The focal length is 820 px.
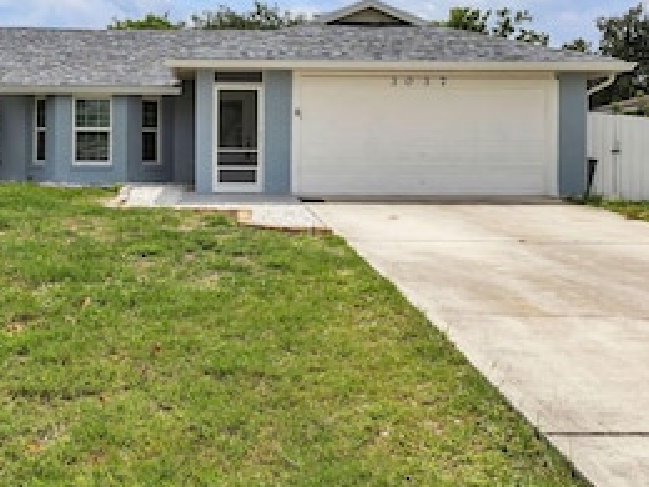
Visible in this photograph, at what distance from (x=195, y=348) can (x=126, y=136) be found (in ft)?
41.0

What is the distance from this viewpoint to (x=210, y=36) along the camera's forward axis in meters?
18.9

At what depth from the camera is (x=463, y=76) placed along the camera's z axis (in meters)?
15.2

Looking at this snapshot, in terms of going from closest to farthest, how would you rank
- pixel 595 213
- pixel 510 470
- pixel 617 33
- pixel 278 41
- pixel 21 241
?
pixel 510 470
pixel 21 241
pixel 595 213
pixel 278 41
pixel 617 33

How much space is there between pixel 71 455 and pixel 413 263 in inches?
196

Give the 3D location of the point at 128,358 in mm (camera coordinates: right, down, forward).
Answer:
(-1202, 687, 4964)

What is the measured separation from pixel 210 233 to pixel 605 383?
197 inches

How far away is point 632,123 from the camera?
619 inches

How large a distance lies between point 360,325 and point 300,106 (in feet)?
32.0

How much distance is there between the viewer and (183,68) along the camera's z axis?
47.5 ft

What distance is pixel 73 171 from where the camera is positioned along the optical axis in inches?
654

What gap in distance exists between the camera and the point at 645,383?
4881 millimetres

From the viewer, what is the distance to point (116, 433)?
3.97 meters

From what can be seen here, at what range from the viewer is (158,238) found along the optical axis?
8395 millimetres

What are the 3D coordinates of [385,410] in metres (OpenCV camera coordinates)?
(0.29, 0.83, 4.32)

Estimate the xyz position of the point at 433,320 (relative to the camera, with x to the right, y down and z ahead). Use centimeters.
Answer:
(75, 53, 598)

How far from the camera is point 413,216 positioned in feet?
40.4

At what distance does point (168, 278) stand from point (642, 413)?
3.82 meters

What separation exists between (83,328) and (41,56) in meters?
15.2

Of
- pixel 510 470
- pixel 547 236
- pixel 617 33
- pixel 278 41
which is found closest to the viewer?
pixel 510 470

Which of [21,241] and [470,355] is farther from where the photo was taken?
[21,241]

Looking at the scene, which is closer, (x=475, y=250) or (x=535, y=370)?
(x=535, y=370)

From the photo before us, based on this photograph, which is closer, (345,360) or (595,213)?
(345,360)
